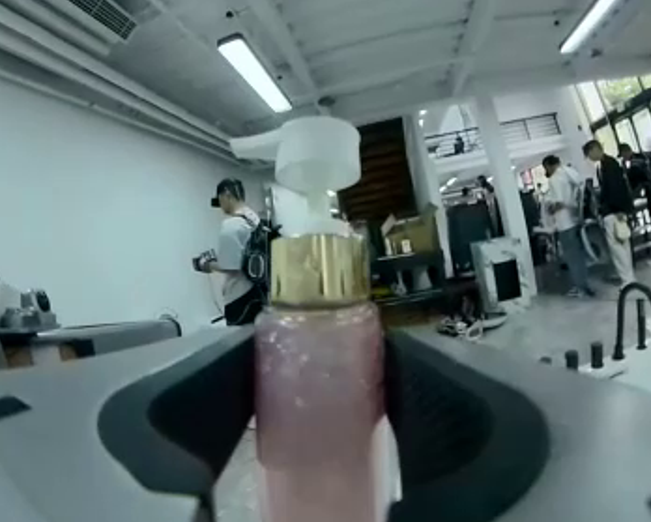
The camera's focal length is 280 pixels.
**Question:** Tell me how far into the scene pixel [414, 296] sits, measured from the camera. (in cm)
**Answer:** Roughly 326.2 cm from the viewpoint.

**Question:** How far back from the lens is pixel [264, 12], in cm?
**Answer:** 139.9 cm from the camera.

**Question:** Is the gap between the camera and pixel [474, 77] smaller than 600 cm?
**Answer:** yes

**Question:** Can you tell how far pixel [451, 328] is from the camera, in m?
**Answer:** Its depth is about 2.683 m.

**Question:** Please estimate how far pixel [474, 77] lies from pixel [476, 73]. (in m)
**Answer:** Approximately 0.056 m.

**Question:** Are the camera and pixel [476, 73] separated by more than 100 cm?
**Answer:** yes

